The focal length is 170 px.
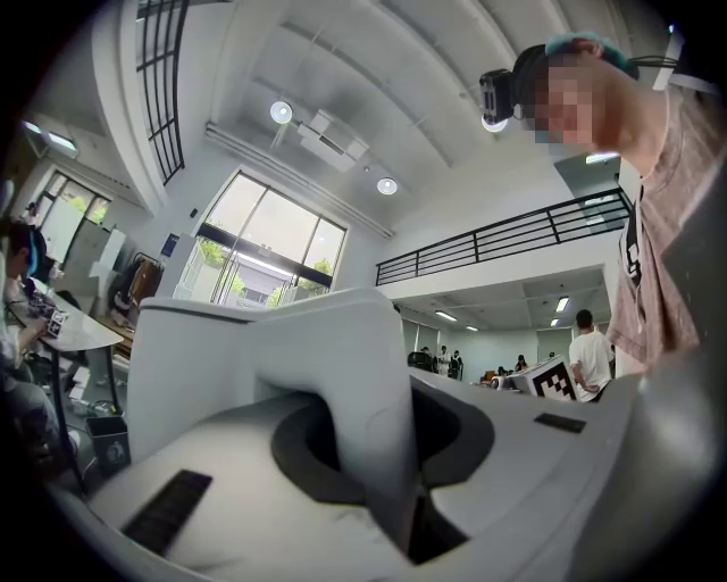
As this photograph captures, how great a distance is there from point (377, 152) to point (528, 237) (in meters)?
3.485

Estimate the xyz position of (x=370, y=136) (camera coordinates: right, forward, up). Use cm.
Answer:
(-2.1, 294.5, 319.3)

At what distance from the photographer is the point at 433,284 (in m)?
3.254

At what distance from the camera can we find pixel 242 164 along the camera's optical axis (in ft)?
8.569

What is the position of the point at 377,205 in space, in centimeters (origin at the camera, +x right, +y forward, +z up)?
(17.2, 474.9, 241.7)

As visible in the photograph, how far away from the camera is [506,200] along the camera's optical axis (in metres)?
2.580

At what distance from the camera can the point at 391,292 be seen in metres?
4.013

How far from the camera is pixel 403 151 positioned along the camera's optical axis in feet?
10.481

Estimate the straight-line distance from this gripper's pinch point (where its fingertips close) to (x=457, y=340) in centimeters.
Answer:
625.7

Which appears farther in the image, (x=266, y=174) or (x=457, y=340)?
(x=457, y=340)

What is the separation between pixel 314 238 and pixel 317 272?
33.59 inches

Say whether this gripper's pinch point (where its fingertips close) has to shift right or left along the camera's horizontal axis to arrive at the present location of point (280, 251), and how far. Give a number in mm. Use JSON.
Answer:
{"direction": "left", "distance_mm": 1980}

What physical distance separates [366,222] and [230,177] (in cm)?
333.2

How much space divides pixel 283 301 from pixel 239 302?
3.314 feet

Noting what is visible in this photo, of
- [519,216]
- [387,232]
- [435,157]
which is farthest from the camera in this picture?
[387,232]

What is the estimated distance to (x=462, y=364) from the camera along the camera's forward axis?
16.256ft

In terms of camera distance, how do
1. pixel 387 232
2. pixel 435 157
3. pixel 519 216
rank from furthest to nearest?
pixel 387 232 → pixel 435 157 → pixel 519 216

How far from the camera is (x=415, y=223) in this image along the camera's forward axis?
13.844 ft

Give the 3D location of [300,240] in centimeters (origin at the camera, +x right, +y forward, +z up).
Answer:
(-165.1, 371.9, 108.6)

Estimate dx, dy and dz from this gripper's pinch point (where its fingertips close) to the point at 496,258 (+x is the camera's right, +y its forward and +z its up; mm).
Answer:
(2063, 2343, 528)

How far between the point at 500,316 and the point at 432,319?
7.449 feet

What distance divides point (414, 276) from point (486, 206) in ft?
7.002

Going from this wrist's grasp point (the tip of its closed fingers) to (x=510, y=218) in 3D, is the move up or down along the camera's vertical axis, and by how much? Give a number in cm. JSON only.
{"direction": "up", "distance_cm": 127.9}

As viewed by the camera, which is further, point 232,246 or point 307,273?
point 307,273

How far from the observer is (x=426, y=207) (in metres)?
4.052

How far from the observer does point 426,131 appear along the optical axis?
9.033ft

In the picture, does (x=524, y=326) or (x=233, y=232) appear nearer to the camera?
(x=233, y=232)
